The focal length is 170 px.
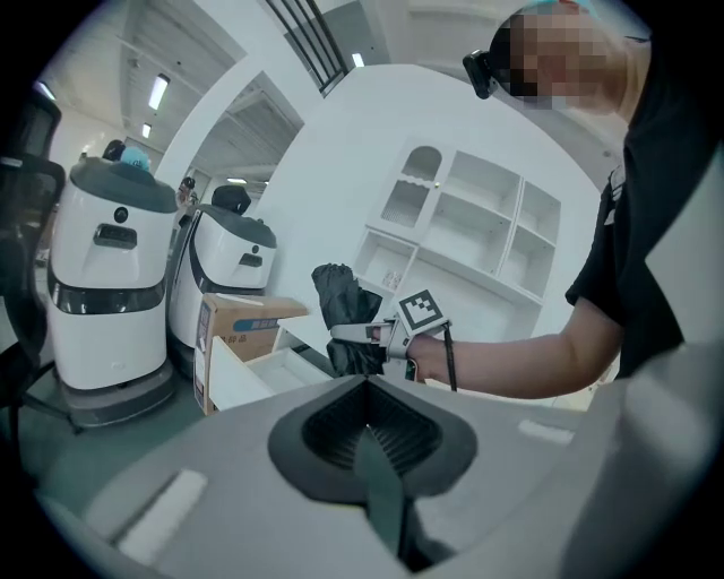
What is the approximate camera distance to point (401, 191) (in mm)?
794

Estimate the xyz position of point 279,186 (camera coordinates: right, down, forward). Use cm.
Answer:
(-77.5, -98.7, 137.1)

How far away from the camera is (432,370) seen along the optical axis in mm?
230

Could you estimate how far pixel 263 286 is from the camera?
3.549 ft

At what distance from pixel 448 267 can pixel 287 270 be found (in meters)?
1.123

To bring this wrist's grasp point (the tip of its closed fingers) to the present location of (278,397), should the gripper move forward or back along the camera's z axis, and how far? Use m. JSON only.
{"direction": "back", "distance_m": 0.034}

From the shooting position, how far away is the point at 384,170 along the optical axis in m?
1.061

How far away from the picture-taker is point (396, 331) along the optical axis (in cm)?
24.6

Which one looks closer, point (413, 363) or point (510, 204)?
point (413, 363)

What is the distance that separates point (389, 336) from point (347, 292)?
111 mm

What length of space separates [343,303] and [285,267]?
1146 millimetres

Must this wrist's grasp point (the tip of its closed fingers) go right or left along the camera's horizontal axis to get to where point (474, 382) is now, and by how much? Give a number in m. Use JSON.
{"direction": "right", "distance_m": 0.153}

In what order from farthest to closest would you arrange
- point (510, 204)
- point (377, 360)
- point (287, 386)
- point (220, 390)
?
point (510, 204) > point (287, 386) > point (220, 390) > point (377, 360)

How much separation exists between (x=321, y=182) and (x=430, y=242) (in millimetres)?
965

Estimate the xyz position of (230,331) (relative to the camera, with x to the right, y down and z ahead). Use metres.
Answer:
(-0.584, 0.183, 0.636)

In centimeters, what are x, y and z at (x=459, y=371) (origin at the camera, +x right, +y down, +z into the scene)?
(13.9, 11.6, 21.2)

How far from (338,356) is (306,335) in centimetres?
31.8

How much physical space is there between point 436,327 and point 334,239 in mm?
1051

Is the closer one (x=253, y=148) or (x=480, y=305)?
(x=480, y=305)

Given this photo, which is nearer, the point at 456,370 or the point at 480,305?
the point at 456,370

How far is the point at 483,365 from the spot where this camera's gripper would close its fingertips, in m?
0.193

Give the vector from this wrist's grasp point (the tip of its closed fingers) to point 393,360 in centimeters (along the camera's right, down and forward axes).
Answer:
(3.8, 5.2, 13.6)

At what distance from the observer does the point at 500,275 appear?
0.658m

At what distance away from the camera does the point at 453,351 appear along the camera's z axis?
0.739ft

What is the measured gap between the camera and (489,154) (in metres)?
0.839

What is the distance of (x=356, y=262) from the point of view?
88.9 centimetres

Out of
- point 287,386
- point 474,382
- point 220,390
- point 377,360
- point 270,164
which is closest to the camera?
point 474,382
